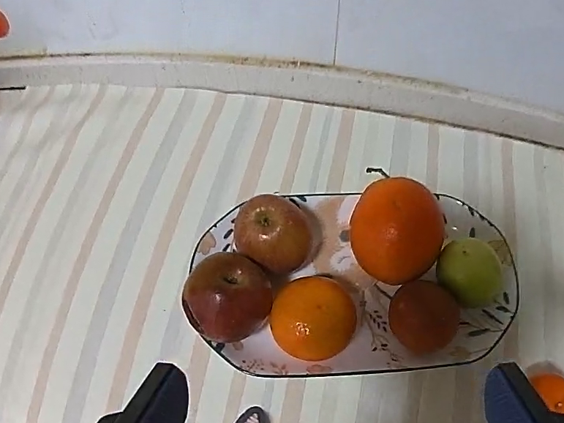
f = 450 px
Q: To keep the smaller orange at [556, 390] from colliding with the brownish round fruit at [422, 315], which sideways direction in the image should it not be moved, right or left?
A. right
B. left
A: B
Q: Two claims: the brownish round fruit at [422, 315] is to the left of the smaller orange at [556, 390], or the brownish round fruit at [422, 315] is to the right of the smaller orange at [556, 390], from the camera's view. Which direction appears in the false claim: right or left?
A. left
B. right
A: B
